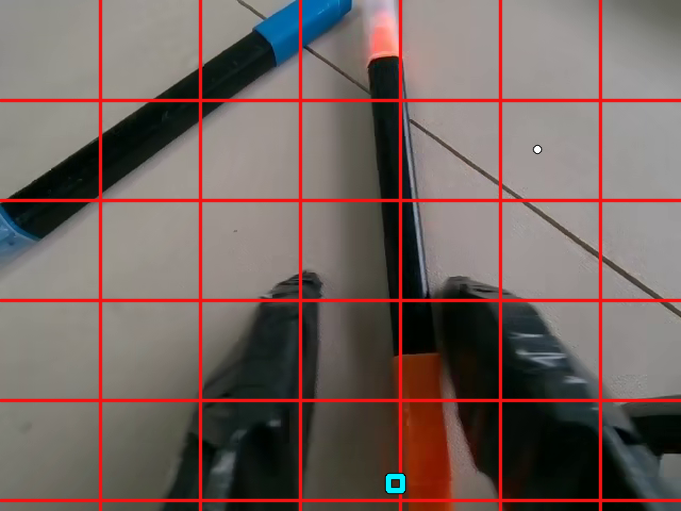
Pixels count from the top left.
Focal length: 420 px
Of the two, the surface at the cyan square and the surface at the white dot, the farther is the surface at the white dot.
